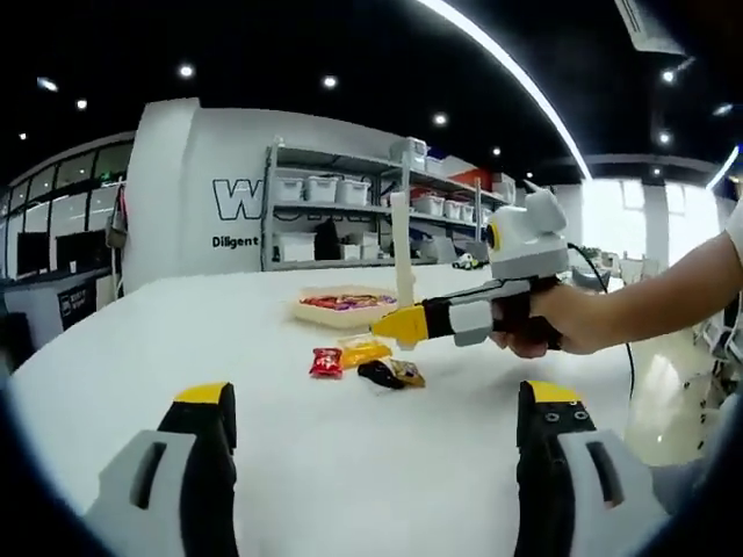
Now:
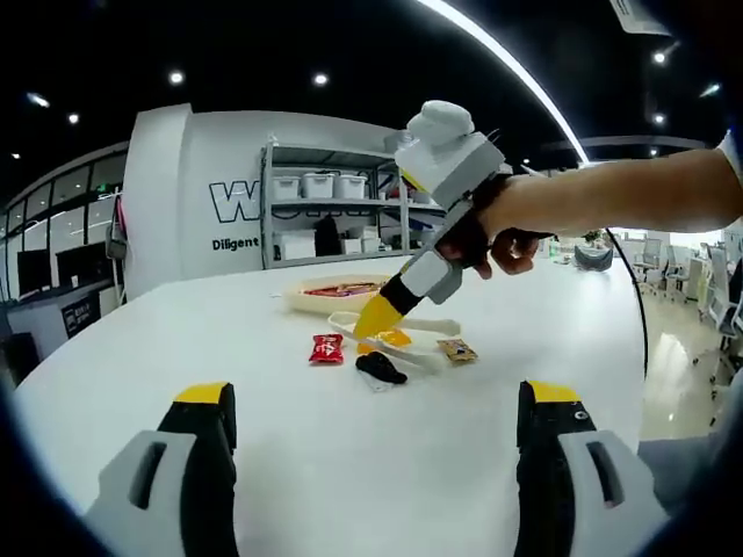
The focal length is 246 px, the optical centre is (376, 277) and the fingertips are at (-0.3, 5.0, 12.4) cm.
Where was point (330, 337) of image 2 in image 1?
[330, 350]
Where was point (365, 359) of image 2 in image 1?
[365, 366]
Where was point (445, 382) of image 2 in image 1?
[444, 392]
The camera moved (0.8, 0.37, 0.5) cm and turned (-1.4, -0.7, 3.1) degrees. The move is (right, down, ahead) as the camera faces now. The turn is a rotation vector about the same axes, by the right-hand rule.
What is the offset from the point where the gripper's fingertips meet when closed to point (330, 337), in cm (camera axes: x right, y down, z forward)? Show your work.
Same point in image 1: (330, 350)
Lens distortion: small
With the camera's turn undone = (330, 350) rotated by (1.4, 0.7, -3.1) degrees = (337, 346)
Shift in y = 346 - 337 = 9 px, too small to triangulate
Depth by eye ~ 24.2 cm
Right of the camera ~ -4.7 cm
Down from the camera ~ 6.1 cm
From the fingertips = (right, down, depth) - fingertips = (-4.7, 6.1, 24.2) - (-0.3, 5.0, 12.4) = (-4.4, 1.1, 11.8) cm
Between the fingers? no
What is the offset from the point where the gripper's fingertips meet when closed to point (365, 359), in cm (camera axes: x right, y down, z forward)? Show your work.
Same point in image 1: (365, 366)
Lens distortion: small
With the camera's turn undone = (365, 366) rotated by (1.4, 0.7, -3.1) degrees = (373, 360)
Shift in x = 373 - 365 = 8 px, too small to triangulate
Depth by eye ~ 19.6 cm
Right of the camera ~ -0.9 cm
Down from the camera ~ 6.8 cm
From the fingertips = (right, down, depth) - fingertips = (-0.9, 6.8, 19.6) - (-0.3, 5.0, 12.4) = (-0.6, 1.8, 7.2) cm
Between the fingers? no
